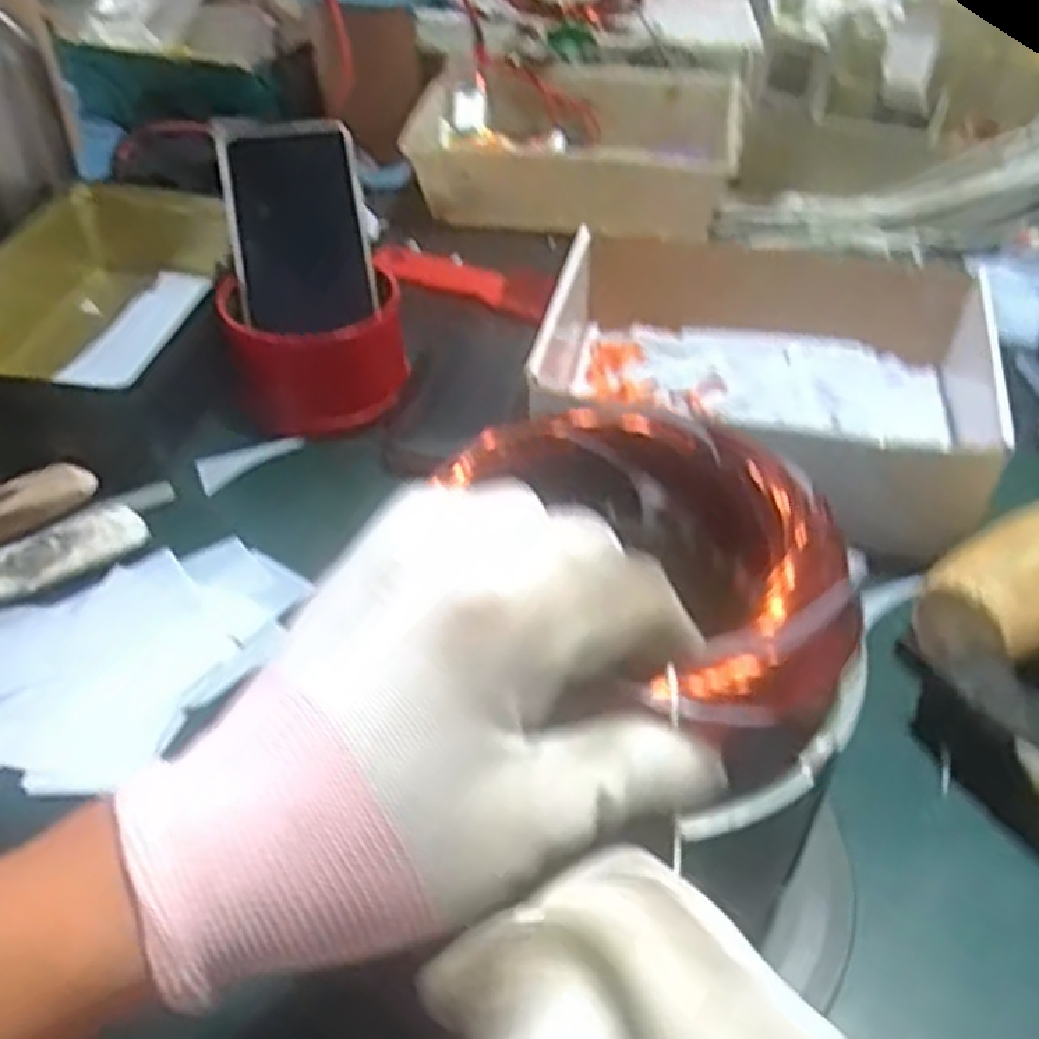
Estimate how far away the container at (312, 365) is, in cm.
61.7
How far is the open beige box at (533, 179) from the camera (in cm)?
84.7
